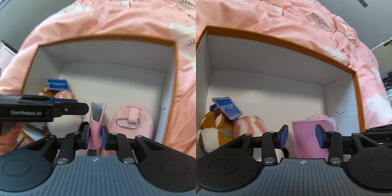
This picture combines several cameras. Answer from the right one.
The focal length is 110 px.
Give me the range from the camera to the blue tag near (227,107). Answer in cm. Roughly is fine. -> 13 centimeters or so.
How far back from the lens is the orange-rimmed cardboard box near (278,42)? Answer in cm. Roughly is fine. -> It's roughly 14 centimeters from the lens.
What's the z-distance of point (385,51) from the camera? Answer in cm. Roughly is fine. -> 150 centimeters from the camera.
depth check: point (306,72) beyond point (339,12)? -> nope
Would you say point (222,136) lies more than 27 centimeters from where the camera is? -> nope
Where along the depth axis is point (288,23), counting from the camera? Answer in cm. Roughly is fine. -> The camera is 29 centimeters from point (288,23).
